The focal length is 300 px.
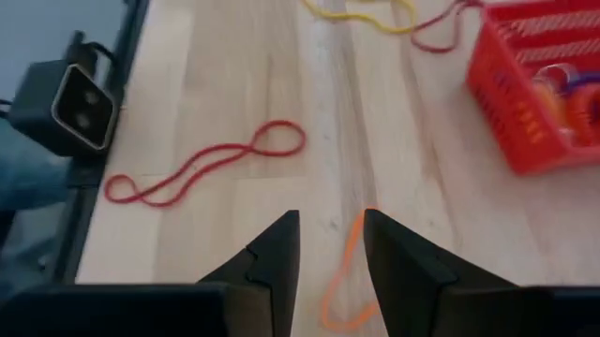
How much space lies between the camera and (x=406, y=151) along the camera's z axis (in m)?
0.216

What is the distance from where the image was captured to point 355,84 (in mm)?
242

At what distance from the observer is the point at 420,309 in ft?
0.214

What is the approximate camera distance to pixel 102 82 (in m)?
0.242

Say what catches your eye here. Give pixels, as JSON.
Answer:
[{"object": "orange rubber band", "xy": [343, 270]}, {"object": "red band", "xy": [205, 164]}]

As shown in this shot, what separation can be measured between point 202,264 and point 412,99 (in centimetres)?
19.1

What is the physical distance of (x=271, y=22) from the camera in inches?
10.75

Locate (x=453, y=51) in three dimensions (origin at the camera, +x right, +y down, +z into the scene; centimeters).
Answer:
(13.0, -10.1, 25.7)

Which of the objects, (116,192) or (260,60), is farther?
(260,60)

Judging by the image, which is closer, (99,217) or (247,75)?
(99,217)

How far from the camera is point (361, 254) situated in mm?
185

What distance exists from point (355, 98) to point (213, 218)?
138mm

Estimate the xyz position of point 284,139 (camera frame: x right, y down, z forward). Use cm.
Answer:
(-1.2, -2.2, 22.0)

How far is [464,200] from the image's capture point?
7.86 inches

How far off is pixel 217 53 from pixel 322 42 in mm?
90

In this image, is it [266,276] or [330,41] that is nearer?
[266,276]

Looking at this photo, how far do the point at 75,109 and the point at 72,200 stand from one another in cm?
6.0

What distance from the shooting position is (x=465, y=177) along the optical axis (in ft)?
0.677
